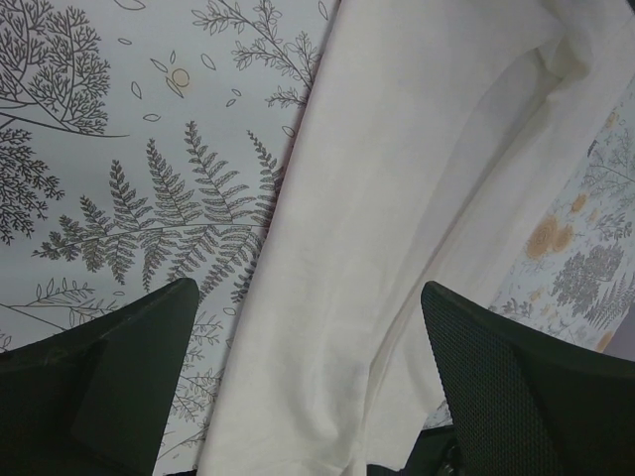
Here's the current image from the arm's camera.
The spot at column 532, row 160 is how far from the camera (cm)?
31.8
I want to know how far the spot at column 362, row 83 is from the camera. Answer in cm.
21.3
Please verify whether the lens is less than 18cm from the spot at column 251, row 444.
Nope.
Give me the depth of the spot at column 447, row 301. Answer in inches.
4.8
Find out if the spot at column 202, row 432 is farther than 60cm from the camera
Nope.
